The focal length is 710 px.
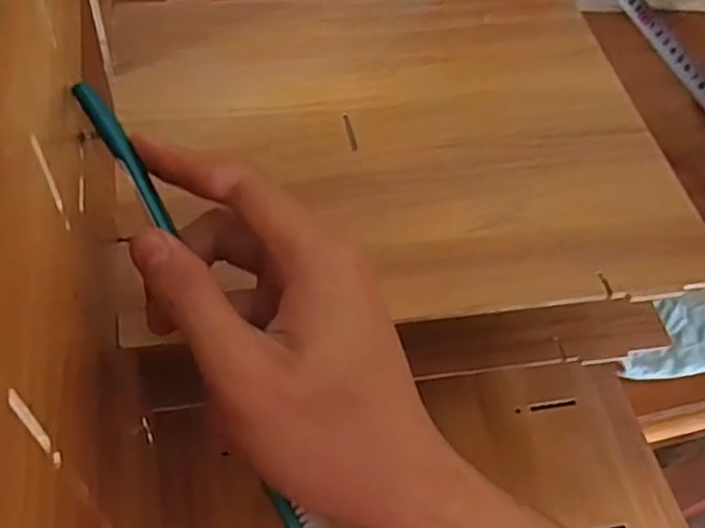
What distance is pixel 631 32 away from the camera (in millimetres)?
627

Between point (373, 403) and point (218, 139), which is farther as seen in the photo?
point (218, 139)

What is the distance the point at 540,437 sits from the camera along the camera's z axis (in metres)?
0.415

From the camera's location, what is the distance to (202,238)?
25.8 cm

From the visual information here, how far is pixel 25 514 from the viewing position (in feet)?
0.471

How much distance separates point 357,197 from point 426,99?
0.082m

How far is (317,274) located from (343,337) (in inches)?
0.89

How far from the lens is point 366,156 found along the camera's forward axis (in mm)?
359

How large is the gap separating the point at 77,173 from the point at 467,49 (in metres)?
0.249

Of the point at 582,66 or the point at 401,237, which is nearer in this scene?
the point at 401,237

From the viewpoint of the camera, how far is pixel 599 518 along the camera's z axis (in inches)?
15.50

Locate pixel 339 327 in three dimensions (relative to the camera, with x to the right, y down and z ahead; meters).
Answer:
(-0.004, 0.020, 0.220)

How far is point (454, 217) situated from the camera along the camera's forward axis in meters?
0.341

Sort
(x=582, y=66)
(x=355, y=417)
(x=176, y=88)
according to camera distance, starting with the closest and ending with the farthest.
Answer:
1. (x=355, y=417)
2. (x=176, y=88)
3. (x=582, y=66)

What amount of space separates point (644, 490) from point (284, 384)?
0.277 m

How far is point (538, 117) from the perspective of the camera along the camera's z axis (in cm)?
38.7

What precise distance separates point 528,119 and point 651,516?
0.227 metres

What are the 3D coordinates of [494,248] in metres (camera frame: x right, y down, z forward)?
(0.065, -0.007, 0.335)

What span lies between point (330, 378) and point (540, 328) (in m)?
0.199

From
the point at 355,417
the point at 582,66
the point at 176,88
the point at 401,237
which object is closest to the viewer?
the point at 355,417

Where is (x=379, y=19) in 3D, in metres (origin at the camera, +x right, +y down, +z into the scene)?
(0.015, -0.142, 0.423)

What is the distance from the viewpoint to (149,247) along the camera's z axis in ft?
0.773

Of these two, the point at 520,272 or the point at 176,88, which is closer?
the point at 520,272
